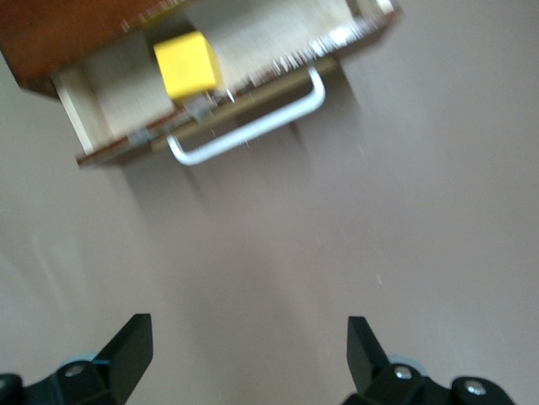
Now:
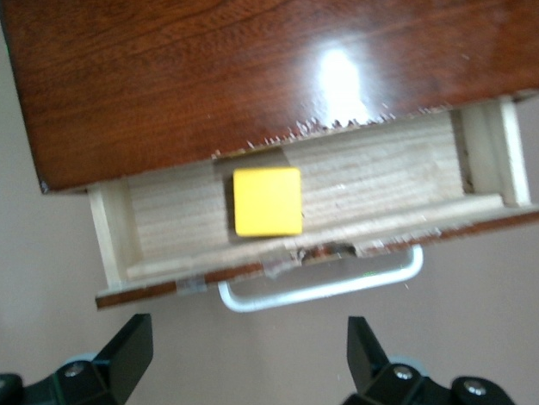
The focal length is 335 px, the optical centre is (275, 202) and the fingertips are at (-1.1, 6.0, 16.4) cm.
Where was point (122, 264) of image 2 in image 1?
[95, 140]
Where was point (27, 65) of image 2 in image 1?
out of view
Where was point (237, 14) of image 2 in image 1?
out of view
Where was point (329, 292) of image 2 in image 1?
[254, 131]
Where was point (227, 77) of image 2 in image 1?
out of view
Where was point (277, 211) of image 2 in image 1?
[192, 69]
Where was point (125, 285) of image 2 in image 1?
[95, 148]
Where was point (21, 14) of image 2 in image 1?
out of view
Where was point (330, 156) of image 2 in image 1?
[240, 30]
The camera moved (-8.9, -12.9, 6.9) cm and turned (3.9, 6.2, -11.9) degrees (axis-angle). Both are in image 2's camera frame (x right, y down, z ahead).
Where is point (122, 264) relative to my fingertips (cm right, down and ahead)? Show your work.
Match in image 1: (95, 140)
Lens distortion: small
With the camera's turn undone = (95, 140) rotated by (-3.9, -6.2, 11.9) degrees = (64, 119)
Disparity in y = 119 - 264 = -145 px
Pixels from centre = 119 - 202 = -83 px
Depth = (focal length × move down - pixels from centre × move ahead) / disparity = (335 × (-12.9) - (-83) × 6.9) / (-145) = (-4321.5 - (-572.7)) / (-145) = -3748.8 / (-145) = 25.9 cm
Right of the camera = (x - centre x) × depth / focal length = (122 - 275) × 25.9 / 335 = -11.8 cm
Down from the camera = (y - centre y) × depth / focal length = (264 - 202) × 25.9 / 335 = 4.8 cm
Offset = (right, down, depth) - fingertips = (-11.8, 4.8, 25.9) - (-1.1, 6.0, 16.4) = (-10.7, -1.2, 9.5) cm
If I closed now, would that point be between the fingertips? no
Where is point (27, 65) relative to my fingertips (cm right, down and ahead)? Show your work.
Match in image 1: out of view, so can't triangulate
Depth by eye ≈ 20.9 cm
Right of the camera ≈ -15.7 cm
Down from the camera ≈ -8.7 cm
Offset = (right, down, depth) - fingertips = (-15.7, -8.7, 20.9) - (-1.1, 6.0, 16.4) = (-14.6, -14.7, 4.5) cm
If I closed now, would that point be between the fingertips? no
